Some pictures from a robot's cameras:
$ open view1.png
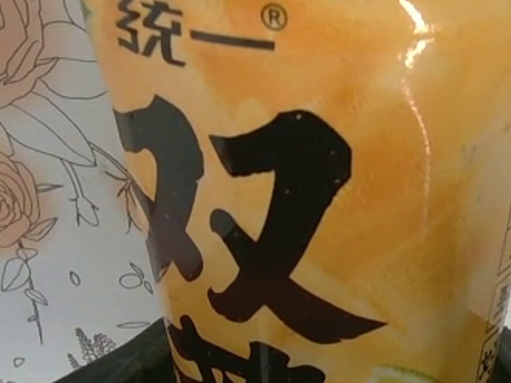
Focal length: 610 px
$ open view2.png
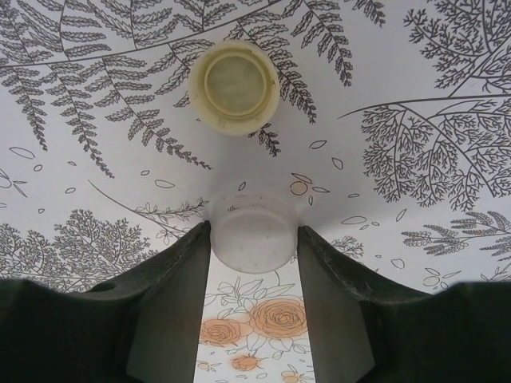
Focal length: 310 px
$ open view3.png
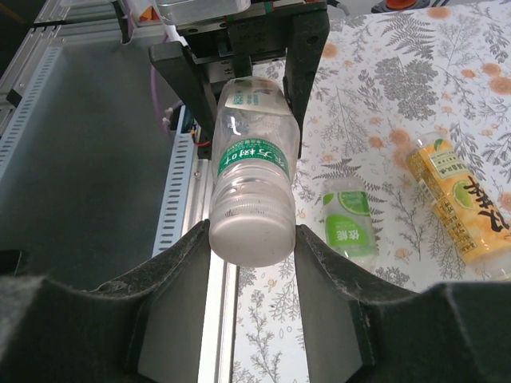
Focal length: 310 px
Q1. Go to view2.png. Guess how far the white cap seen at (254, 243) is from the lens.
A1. Around 5.3 in.

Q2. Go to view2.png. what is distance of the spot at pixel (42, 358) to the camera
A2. Around 1.5 in.

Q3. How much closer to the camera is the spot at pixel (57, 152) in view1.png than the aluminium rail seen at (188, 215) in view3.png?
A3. 14.0 in.

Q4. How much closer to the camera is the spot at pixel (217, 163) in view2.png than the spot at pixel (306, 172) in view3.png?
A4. 14.4 in.

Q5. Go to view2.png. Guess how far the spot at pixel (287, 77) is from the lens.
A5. Around 4.4 in.

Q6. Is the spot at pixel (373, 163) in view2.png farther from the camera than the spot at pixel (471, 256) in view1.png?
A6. Yes.

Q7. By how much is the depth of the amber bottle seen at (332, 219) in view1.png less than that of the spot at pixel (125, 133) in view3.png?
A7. 20.8 in.

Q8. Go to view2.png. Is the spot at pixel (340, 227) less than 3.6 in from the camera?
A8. No.

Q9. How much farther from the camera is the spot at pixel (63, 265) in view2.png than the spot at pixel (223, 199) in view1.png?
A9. 3.9 in.

